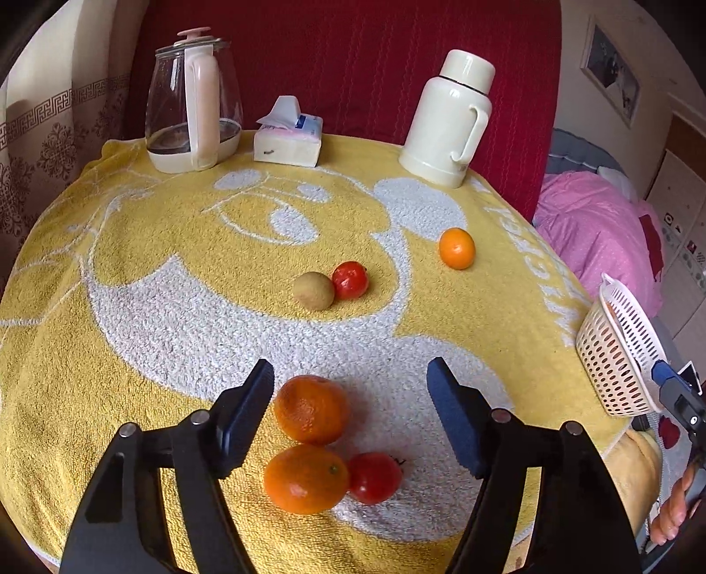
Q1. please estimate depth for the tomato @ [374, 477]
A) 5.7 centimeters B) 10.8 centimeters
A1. B)

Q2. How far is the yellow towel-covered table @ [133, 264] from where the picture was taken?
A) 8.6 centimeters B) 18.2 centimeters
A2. B)

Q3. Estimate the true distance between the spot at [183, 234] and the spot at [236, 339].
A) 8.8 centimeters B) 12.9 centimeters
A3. B)

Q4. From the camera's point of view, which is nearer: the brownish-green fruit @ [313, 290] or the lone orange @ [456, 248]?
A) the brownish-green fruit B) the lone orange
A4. A)

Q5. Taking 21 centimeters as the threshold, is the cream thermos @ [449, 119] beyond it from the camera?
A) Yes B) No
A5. A)

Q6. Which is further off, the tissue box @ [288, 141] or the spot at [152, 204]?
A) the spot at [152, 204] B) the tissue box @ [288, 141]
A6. B)

